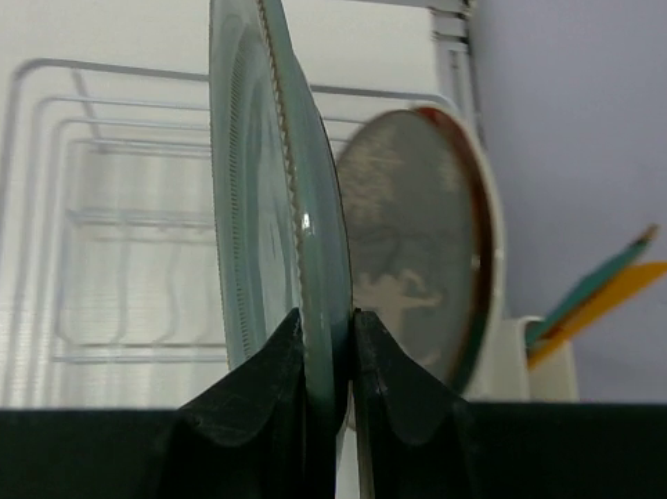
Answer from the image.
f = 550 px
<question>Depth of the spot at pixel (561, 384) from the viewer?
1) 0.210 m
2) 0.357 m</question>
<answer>2) 0.357 m</answer>
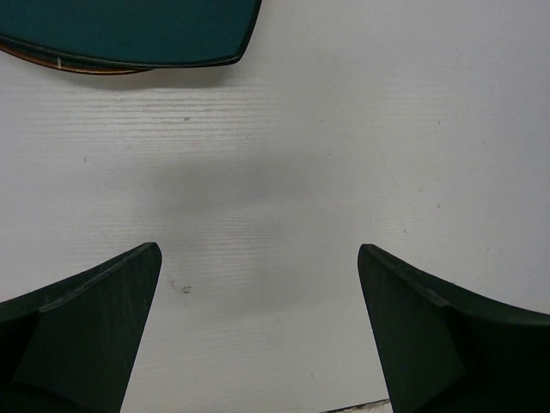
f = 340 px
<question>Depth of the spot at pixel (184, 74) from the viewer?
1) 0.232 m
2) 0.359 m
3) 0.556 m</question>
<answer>1) 0.232 m</answer>
